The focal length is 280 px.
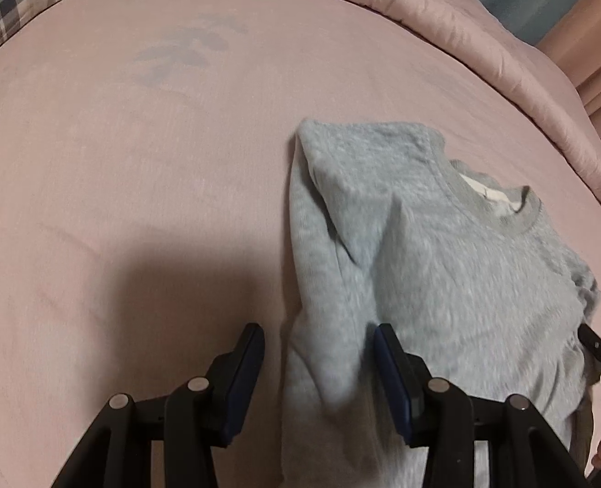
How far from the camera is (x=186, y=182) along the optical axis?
13.5cm

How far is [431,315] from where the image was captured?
0.110 metres

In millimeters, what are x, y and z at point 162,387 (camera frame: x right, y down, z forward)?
(-58, 58, 95)

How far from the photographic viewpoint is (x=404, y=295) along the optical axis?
116mm

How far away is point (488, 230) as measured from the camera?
6.81 inches

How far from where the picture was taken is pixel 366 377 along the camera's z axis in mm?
103

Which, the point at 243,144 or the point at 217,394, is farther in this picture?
the point at 243,144

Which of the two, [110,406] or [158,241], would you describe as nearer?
[110,406]

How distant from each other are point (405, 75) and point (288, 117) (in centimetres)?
17.3

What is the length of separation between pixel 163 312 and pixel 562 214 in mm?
452

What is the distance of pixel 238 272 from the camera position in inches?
4.89

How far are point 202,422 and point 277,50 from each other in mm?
261

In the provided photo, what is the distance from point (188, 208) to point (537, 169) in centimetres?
42.2

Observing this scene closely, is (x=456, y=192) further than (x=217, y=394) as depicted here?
Yes

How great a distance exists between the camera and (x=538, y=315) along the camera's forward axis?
0.151m

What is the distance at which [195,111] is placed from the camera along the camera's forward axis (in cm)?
15.5

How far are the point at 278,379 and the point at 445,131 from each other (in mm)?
245

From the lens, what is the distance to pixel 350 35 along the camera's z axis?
0.847 feet

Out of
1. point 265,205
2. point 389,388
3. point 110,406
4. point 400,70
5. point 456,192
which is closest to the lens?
point 110,406

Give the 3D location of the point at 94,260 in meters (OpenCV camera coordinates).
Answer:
(-0.097, 0.006, 0.107)

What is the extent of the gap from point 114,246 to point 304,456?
0.403 feet

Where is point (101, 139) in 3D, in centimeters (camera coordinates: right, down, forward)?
(-12.2, -6.4, 13.1)

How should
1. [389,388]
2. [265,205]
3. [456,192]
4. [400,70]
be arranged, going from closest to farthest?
[389,388]
[265,205]
[456,192]
[400,70]
